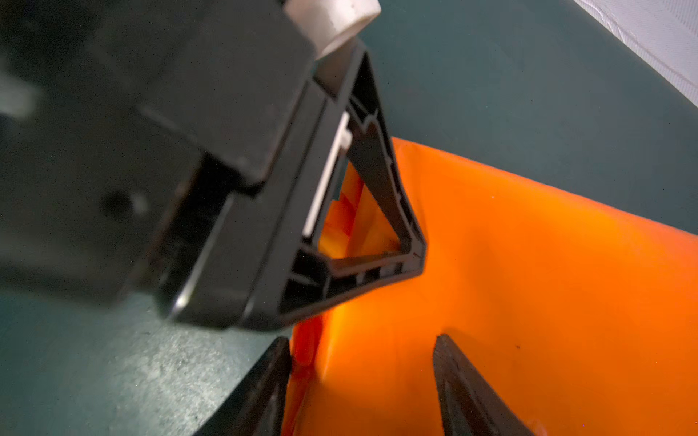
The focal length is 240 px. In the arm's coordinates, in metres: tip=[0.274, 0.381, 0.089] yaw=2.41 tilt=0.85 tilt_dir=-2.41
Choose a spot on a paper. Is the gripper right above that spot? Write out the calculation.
Paper: pixel (528, 283)
Going straight down, the gripper lands at: (352, 354)
Gap right in the image ≈ 0.090 m
Gap up in the image ≈ 0.028 m
Image right, in the arm's axes = (cos(yaw), sin(yaw)) = (cos(2.41), sin(2.41)) = (-0.744, 0.668)
Image up, in the arm's axes = (-sin(yaw), cos(yaw)) = (-0.668, -0.744)
Move = gap right × image right + gap up × image up = 0.090 × (-0.744, 0.668) + 0.028 × (-0.668, -0.744) = (-0.086, 0.039) m
Goal = tip + move = (0.274, 0.381) + (-0.086, 0.039) = (0.188, 0.420) m
Length of the move = √((-0.086)² + 0.039²) = 0.094 m
Lined up (within 0.02 m)? 0.094 ≥ 0.02, so no
